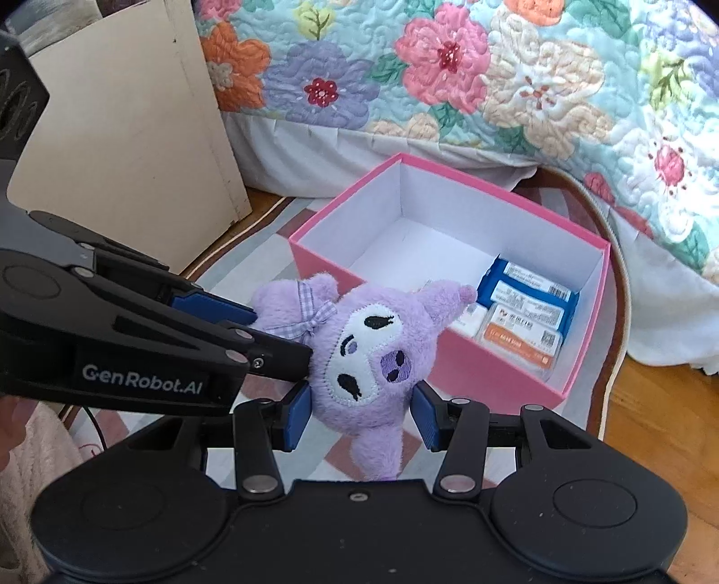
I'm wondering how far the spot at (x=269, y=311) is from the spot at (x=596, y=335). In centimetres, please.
38.5 centimetres
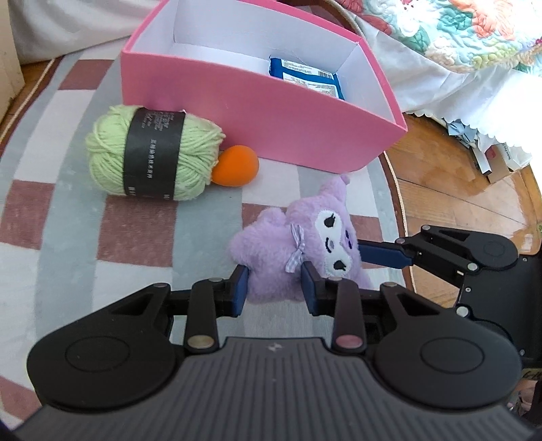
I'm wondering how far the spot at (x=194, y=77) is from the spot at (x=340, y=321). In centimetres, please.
18.9 centimetres
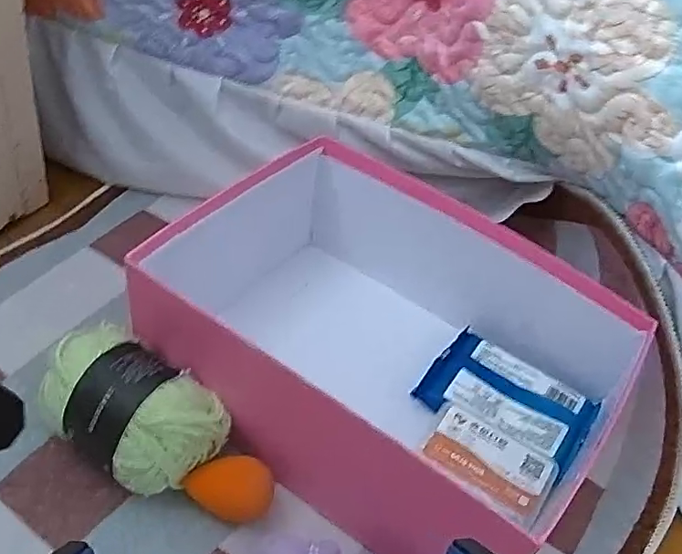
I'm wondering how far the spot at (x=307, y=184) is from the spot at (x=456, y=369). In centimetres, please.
18.6 centimetres
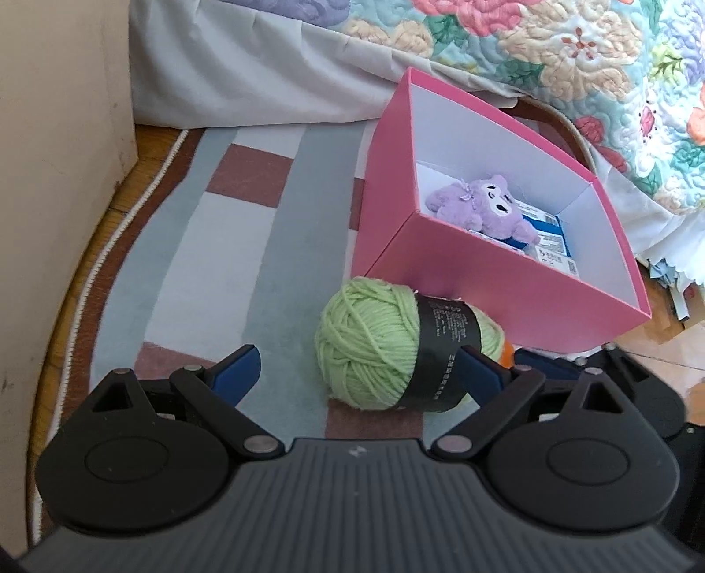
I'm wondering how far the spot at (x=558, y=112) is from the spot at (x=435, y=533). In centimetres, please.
44.4 centimetres
